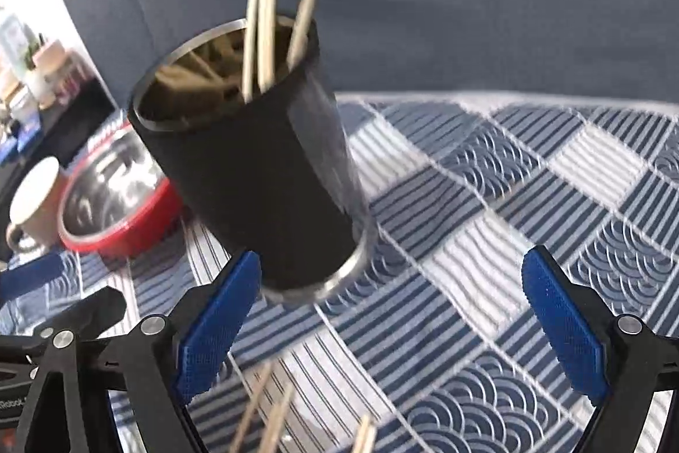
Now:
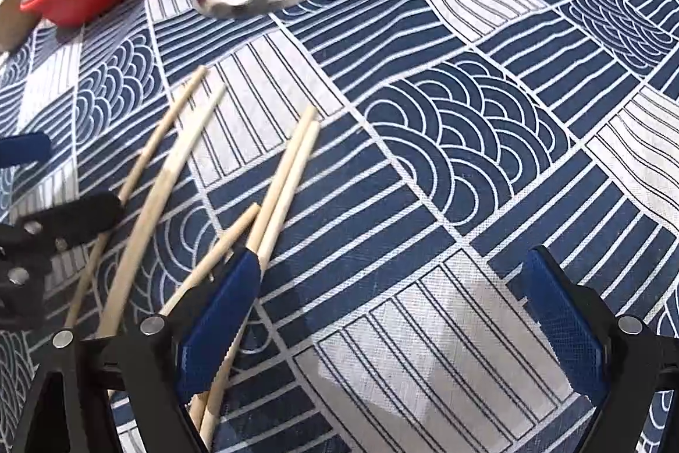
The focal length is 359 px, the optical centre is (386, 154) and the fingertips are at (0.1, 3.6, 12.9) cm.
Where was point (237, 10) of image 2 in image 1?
[284, 296]
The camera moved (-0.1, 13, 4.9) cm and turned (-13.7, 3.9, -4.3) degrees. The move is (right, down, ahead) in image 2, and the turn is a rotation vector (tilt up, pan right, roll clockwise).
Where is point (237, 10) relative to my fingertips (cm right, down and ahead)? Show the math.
In image 1: (284, 296)
Lens distortion: too large to triangulate
Estimated depth ≈ 19.7 cm
Right of the camera ≈ -9.3 cm
Down from the camera ≈ -9.0 cm
From the fingertips = (right, down, depth) − fingertips = (-9.3, -9.0, 19.7) − (0.1, 3.6, 12.9) = (-9.4, -12.6, 6.8) cm
Between the fingers? no
